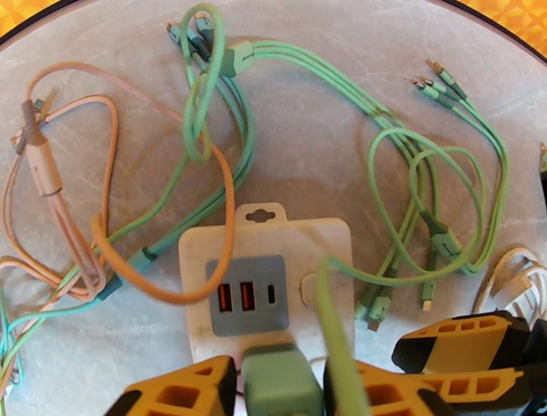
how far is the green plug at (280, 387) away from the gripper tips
1.3 cm

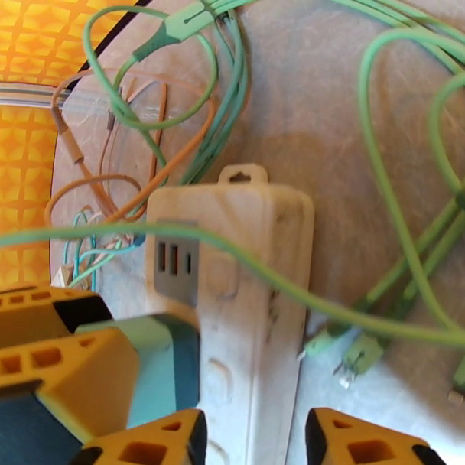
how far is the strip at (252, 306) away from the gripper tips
3.4 cm

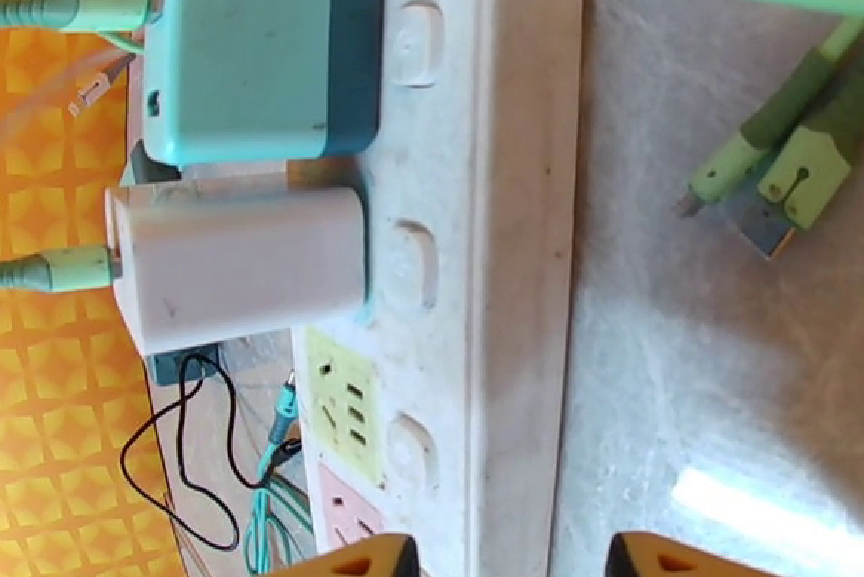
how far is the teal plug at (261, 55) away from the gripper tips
9.3 cm

